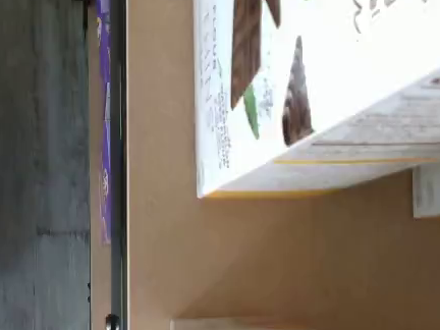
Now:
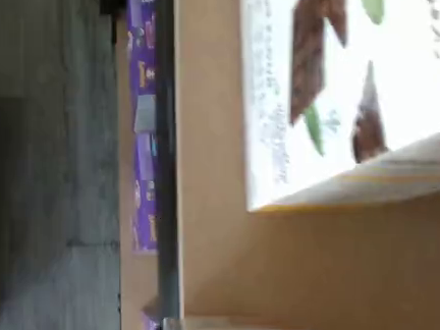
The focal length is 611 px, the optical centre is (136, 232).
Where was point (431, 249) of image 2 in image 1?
[381, 236]
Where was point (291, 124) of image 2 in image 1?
[232, 107]
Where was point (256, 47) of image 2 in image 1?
[203, 27]
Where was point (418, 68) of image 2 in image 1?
[339, 44]
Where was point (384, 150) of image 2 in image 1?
[310, 131]
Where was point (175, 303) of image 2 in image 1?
[125, 291]
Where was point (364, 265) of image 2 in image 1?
[314, 253]
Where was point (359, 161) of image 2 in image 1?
[288, 144]
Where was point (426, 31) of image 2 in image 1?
[348, 3]
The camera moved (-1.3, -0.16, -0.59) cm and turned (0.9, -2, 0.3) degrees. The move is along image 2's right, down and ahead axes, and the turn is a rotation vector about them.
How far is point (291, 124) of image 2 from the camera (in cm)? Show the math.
In image 1: (232, 107)
Lens distortion: small
Without the rotation = (232, 107) rotated by (-0.9, 2, -0.3) degrees = (253, 116)
Parallax in x = 253 - 291 = -38 px
Pixels from centre = 253 - 136 = 117 px
Depth = (focal length · move right - pixels from centre · move ahead) / parallax = (611 · (-1.3) - 117 · (-0.59)) / (-38) = (-794.3 - (-69.03)) / (-38) = -725.27 / (-38) = 19.1 cm
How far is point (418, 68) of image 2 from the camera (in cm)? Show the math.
In image 1: (339, 44)
Lens distortion: small
Without the rotation = (339, 44) rotated by (-0.9, 2, -0.3) degrees = (361, 51)
Parallax in x = 361 - 418 = -57 px
Pixels from centre = 361 - 136 = 225 px
Depth = (focal length · move right - pixels from centre · move ahead) / parallax = (611 · (-1.3) - 225 · (-0.59)) / (-57) = (-794.3 - (-132.75)) / (-57) = -661.55 / (-57) = 11.6 cm
